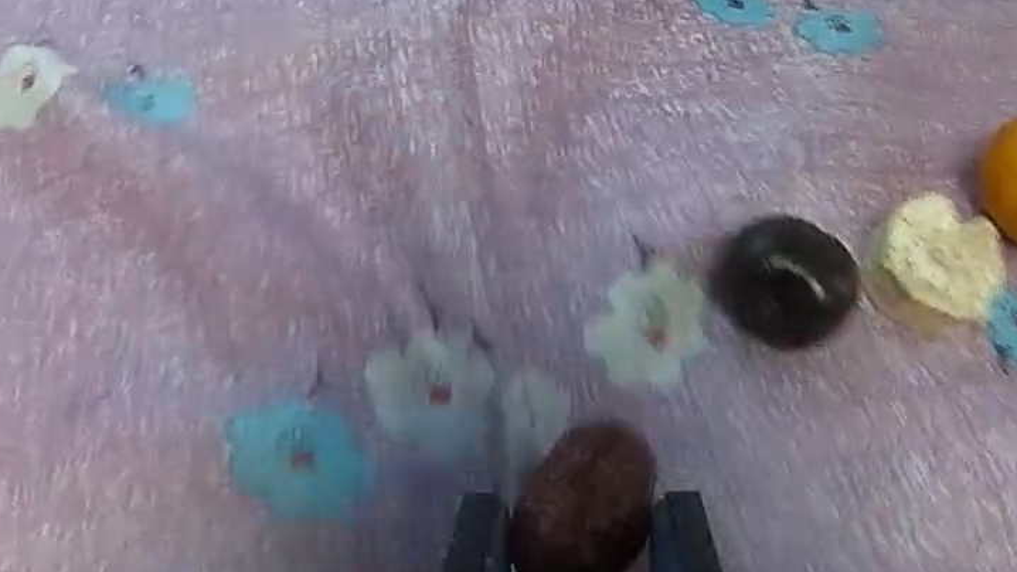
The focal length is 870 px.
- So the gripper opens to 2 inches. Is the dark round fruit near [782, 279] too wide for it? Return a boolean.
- false
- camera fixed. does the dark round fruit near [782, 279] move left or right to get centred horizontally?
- left
